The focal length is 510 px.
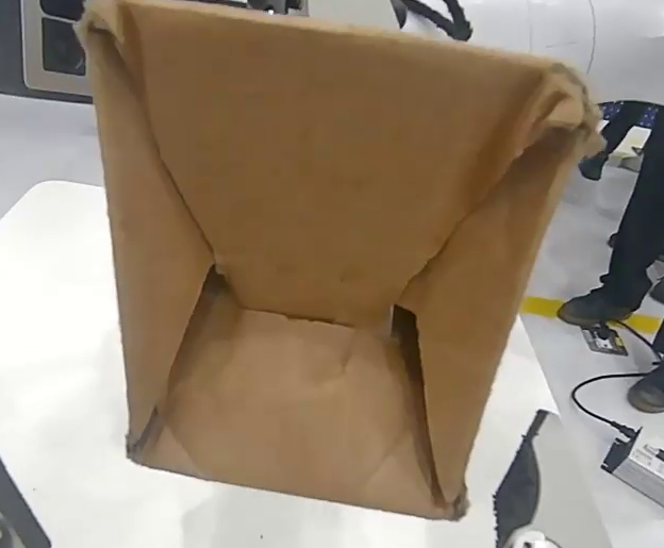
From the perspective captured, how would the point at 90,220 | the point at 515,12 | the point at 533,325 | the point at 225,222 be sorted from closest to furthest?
the point at 225,222 < the point at 515,12 < the point at 90,220 < the point at 533,325

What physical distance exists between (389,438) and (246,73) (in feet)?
0.25

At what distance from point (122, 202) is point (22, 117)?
2.68m

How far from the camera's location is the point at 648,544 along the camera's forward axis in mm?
663

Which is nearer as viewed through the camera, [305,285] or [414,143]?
[414,143]

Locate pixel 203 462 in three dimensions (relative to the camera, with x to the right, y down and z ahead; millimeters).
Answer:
(-28, 41, 106)

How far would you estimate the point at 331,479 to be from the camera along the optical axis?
108 mm

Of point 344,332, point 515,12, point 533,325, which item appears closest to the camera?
point 344,332

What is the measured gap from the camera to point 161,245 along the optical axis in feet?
0.31

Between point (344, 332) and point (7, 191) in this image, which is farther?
point (7, 191)

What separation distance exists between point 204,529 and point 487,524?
207 mm

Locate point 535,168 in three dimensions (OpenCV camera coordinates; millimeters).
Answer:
(30, -15, 83)

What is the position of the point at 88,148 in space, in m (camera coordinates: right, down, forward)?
(-0.998, -0.523, 2.131)

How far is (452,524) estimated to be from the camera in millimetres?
351

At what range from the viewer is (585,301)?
1.72 metres

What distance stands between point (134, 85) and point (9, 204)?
76.22 inches

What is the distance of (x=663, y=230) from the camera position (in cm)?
153.2

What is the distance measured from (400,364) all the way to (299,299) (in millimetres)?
28

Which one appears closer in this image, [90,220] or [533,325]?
[90,220]

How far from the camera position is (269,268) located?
4.20 inches

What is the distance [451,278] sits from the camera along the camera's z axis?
0.325 feet

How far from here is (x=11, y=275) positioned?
47.6 cm
